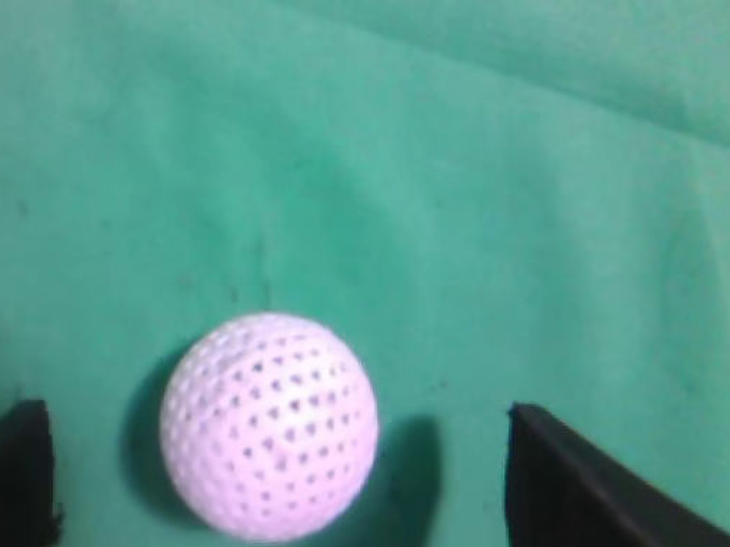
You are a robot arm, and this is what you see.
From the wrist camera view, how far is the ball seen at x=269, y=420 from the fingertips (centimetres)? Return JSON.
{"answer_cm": 0.4}

